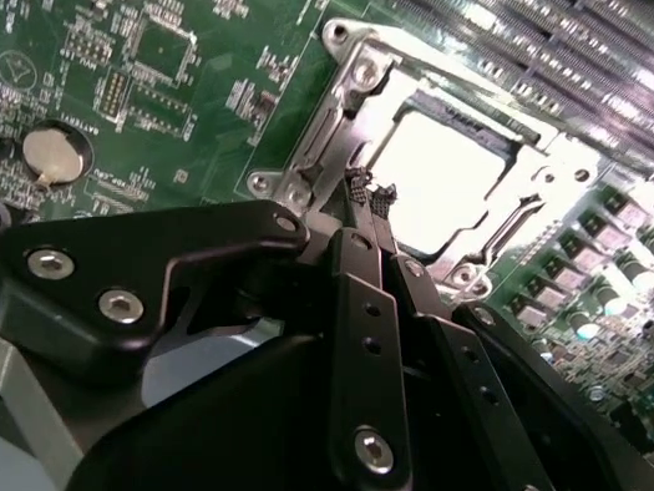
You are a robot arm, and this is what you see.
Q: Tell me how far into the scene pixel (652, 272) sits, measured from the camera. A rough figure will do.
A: About 18 centimeters from the camera.
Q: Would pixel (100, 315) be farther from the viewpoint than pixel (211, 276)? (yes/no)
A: no
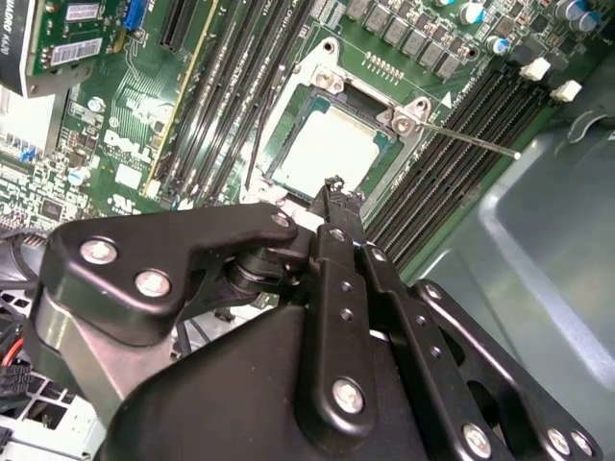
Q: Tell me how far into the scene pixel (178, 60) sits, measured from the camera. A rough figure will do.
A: About 19 centimeters from the camera.
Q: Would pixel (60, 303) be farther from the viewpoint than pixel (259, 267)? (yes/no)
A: no
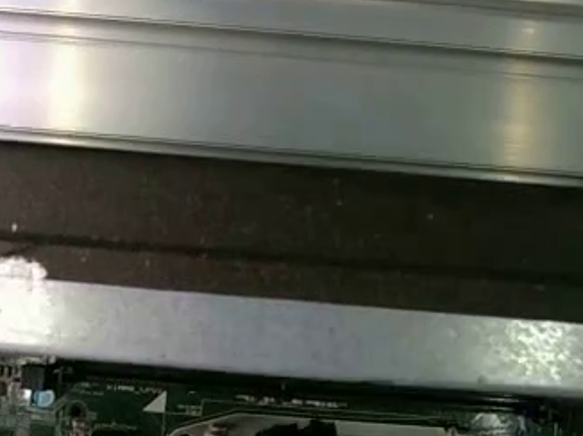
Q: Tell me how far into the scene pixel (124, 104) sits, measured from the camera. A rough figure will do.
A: About 23 centimeters from the camera.
